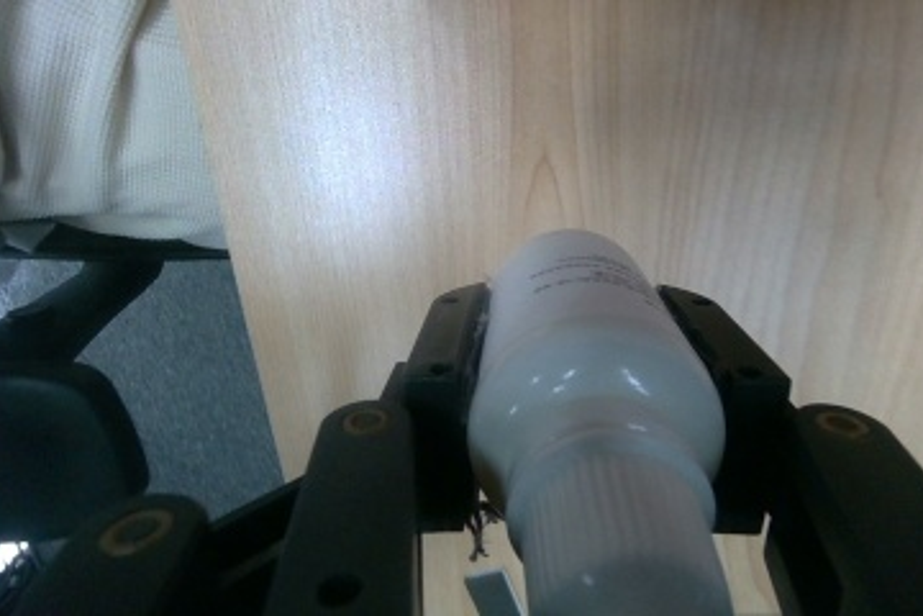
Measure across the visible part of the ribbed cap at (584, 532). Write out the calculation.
Actual size ≈ 2.1 cm
Edges: (511, 532), (708, 532)
Size in pixels = 708 − 511 = 197 px
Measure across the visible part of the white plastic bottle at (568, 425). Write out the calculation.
Actual size ≈ 3.3 cm
Edges: (469, 429), (720, 419)
Size in pixels = √((720 − 469)² + (429 − 419)²) = 251 px
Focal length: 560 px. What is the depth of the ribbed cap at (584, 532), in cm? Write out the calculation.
Distance from the camera = focal length × actual size ÷ size in pixels = 560 × 2.1 ÷ 197 = 6.0 cm
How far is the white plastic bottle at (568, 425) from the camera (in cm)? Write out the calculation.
Distance from the camera = focal length × actual size ÷ size in pixels = 560 × 3.3 ÷ 251 = 7.4 cm
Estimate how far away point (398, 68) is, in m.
0.196
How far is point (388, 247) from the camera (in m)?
0.221
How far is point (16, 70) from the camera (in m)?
0.222
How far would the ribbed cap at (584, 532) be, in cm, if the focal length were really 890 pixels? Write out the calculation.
Distance from the camera = focal length × actual size ÷ size in pixels = 890 × 2.1 ÷ 197 = 9.5 cm
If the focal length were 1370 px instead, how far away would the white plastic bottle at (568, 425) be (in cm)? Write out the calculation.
Distance from the camera = focal length × actual size ÷ size in pixels = 1370 × 3.3 ÷ 251 = 18.0 cm
